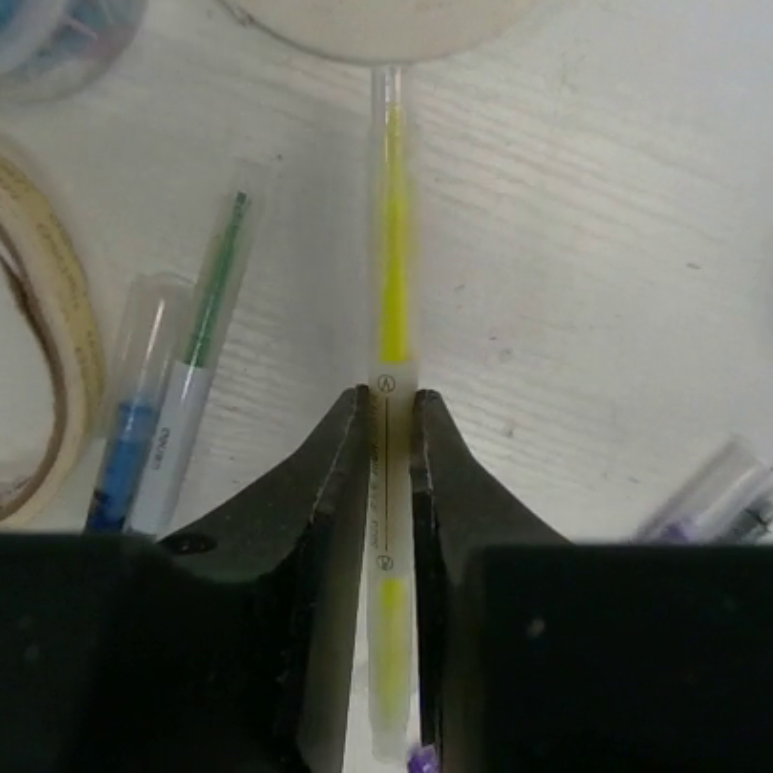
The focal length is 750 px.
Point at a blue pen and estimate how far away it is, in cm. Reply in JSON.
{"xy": [153, 319], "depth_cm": 19.3}
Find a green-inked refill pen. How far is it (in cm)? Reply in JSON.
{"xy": [218, 287], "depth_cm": 19.2}
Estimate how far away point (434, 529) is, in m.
0.081
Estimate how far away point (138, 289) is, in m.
0.192
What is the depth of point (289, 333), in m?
0.198
